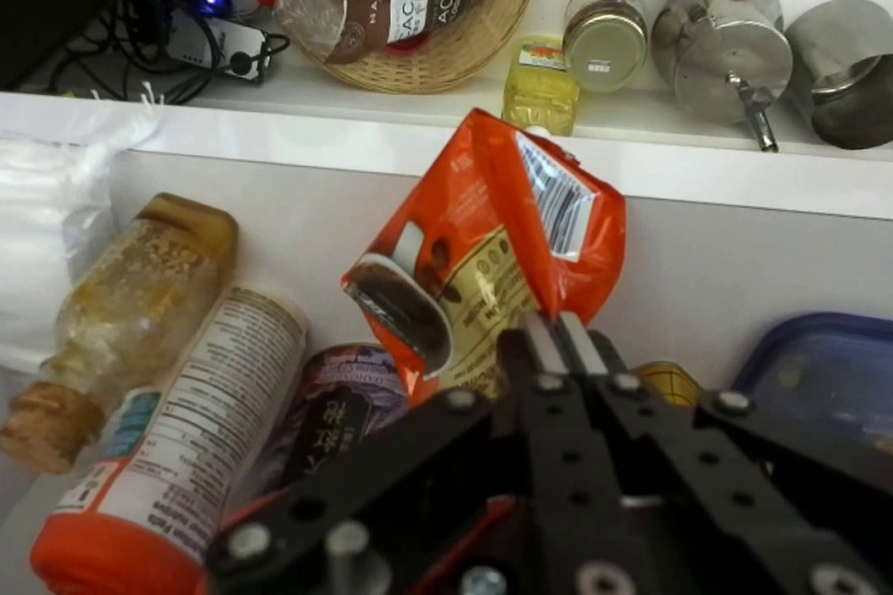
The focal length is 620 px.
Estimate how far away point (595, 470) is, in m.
0.095
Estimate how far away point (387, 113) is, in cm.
68.0
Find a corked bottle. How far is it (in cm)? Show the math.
Location: (136, 308)
Opposite edges: (18, 461), (213, 208)
Size in pixels = √((213 − 18)² + (461 − 208)²) = 319 px
Actual size ≈ 11.8 cm
Distance from the camera = focal length × actual size ÷ size in pixels = 620 × 11.8 ÷ 319 = 22.9 cm
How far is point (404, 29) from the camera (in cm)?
58.3
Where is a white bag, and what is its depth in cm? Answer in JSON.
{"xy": [0, 197], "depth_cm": 24.5}
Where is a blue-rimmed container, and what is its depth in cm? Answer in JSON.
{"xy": [862, 373], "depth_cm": 23.4}
